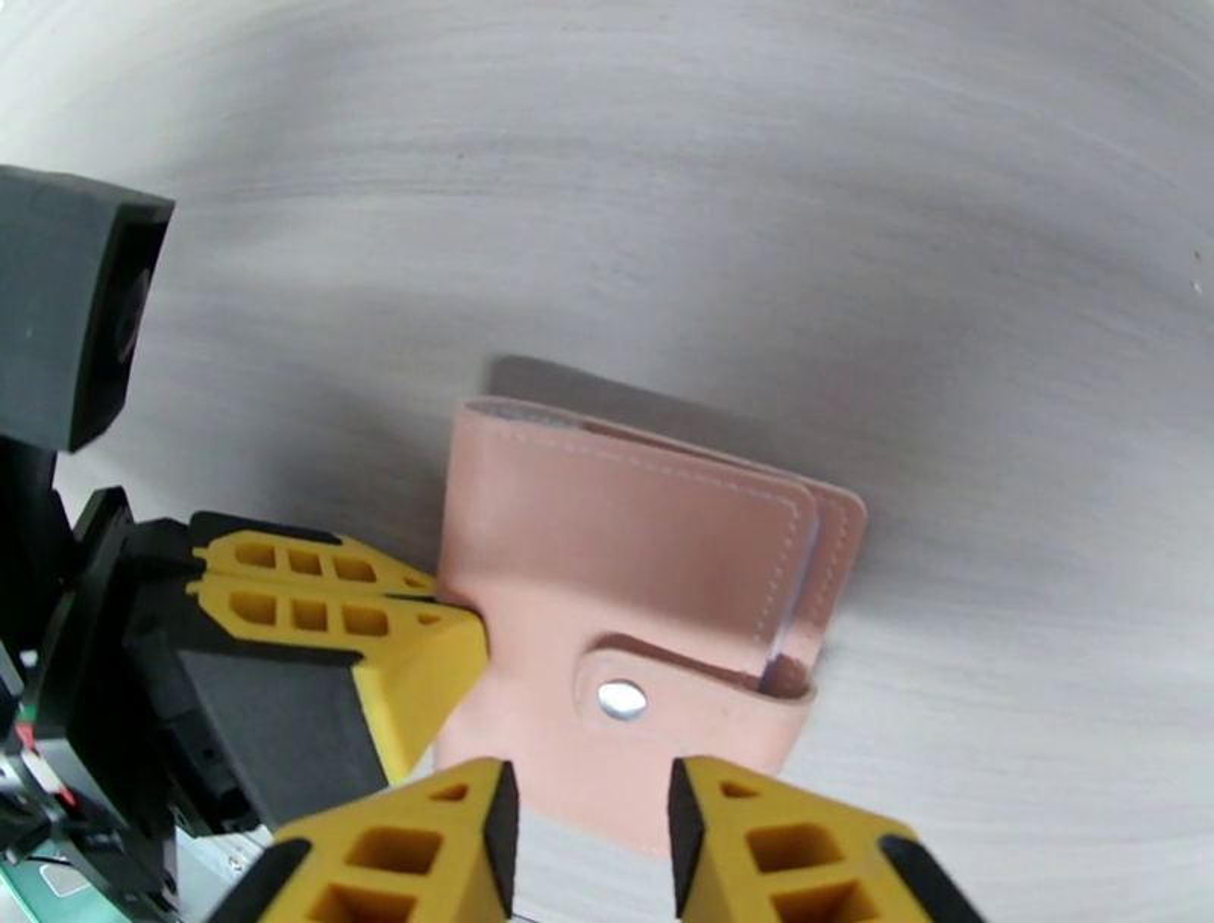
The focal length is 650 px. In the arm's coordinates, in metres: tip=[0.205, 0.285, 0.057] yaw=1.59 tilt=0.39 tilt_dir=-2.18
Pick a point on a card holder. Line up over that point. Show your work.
Card holder: pixel (668, 574)
Spot straight below the gripper: (673, 674)
Gap right in the image ≈ -0.003 m
Gap up in the image ≈ 0.022 m
Image right, in the arm's axes = (cos(yaw), sin(yaw)) = (cos(1.59), sin(1.59)) = (-0.019, 1.000)
Image up, in the arm's axes = (-sin(yaw), cos(yaw)) = (-1.000, -0.019)
Move = gap right · image right + gap up · image up = -0.003 · (-0.019, 1.000) + 0.022 · (-1.000, -0.019) = (-0.022, -0.003) m
New position = tip + move = (0.205, 0.285) + (-0.022, -0.003) = (0.183, 0.282) m
Distance to move = √((-0.022)² + (-0.003)²) = 0.022 m
Lined up to begin with (within 0.02 m)? 0.022 ≥ 0.02, so no
